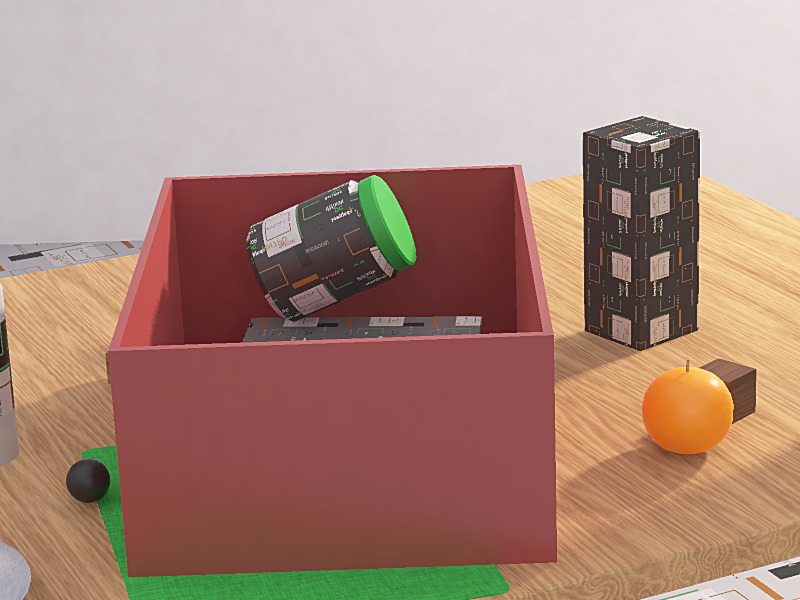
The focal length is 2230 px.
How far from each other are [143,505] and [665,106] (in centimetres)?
294.5

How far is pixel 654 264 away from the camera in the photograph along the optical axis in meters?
1.911

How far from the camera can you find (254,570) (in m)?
1.559

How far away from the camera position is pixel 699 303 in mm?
2034

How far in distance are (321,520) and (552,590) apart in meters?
0.166

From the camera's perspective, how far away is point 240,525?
1547 mm

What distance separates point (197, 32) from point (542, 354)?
9.555ft

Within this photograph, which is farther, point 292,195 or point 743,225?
point 743,225

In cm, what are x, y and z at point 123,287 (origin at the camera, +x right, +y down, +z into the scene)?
(-26.4, -1.2, 213.4)

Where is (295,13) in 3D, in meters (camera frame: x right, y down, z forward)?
(-0.202, -0.552, 4.305)

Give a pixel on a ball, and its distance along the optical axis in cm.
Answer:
(88, 480), 166.0 cm

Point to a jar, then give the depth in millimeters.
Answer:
[330,248], 1765 millimeters

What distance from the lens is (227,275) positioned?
6.235 feet

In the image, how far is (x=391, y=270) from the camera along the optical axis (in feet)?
5.856

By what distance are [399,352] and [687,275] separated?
1.668 ft

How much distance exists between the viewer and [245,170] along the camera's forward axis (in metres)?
4.415

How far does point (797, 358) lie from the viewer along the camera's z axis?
6.231 feet

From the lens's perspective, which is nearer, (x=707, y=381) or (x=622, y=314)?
(x=707, y=381)

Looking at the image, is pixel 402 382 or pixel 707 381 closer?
pixel 402 382
